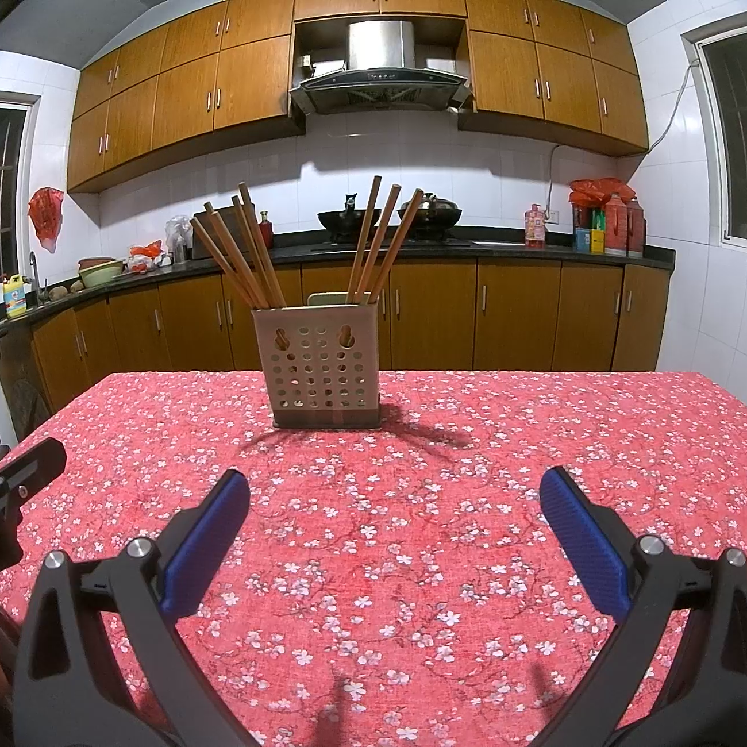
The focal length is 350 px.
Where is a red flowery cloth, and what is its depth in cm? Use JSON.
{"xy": [395, 592], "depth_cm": 20.5}
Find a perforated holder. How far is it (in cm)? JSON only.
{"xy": [318, 354], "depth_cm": 36.7}
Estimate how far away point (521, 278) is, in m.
1.483
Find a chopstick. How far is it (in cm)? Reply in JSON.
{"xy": [395, 247], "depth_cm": 31.6}
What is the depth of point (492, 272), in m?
1.470
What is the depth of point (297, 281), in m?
1.447
